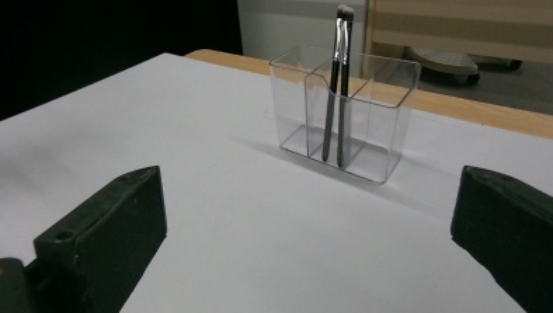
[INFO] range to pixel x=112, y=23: 114.7 cm
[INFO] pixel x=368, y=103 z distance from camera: 25.0 cm
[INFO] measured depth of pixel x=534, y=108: 142.6 cm
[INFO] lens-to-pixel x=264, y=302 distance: 21.4 cm
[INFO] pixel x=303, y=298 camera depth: 21.4 cm
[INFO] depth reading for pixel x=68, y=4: 100.1 cm
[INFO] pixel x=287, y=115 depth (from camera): 31.8 cm
